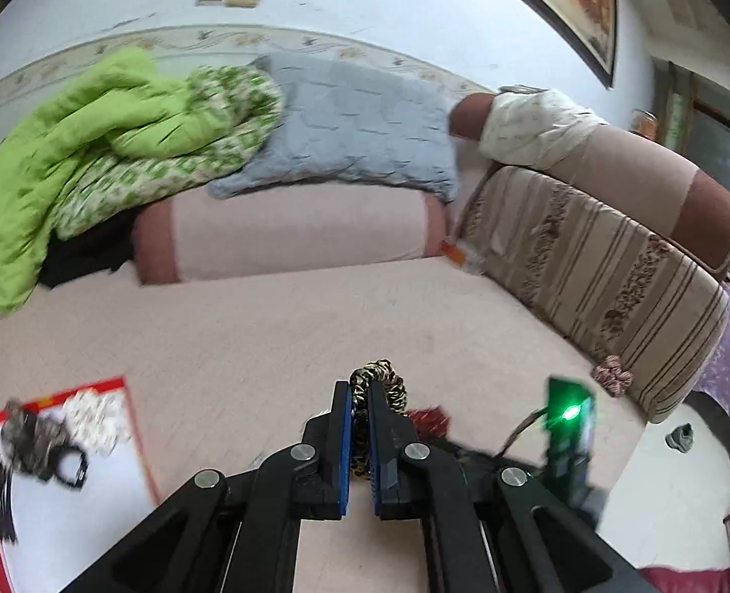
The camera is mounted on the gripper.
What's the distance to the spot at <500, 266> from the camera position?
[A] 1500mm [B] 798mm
B
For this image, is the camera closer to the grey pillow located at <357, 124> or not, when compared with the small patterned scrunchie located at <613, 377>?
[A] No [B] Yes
A
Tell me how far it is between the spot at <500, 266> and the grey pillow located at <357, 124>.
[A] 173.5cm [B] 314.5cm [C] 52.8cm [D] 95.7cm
C
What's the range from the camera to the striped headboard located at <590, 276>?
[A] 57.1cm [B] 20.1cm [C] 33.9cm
A
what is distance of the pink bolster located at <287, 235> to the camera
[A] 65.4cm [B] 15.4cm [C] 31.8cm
A
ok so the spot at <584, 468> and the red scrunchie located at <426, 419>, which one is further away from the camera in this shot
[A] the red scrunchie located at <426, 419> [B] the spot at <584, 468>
A
